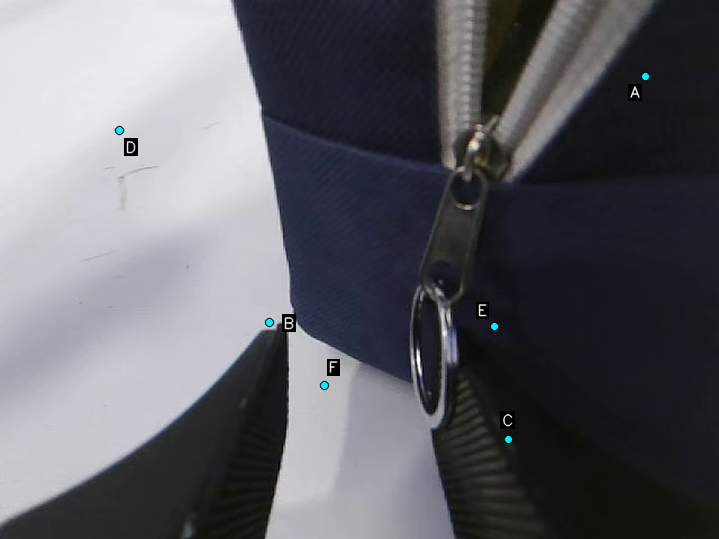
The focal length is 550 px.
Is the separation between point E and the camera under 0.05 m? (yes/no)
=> No.
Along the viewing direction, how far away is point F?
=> 0.189 m.
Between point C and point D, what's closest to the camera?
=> Point C.
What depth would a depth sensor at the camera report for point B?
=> 0.209 m.
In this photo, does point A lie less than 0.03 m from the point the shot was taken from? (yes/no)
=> No.
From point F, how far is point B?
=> 0.036 m.
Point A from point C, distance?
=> 0.051 m.
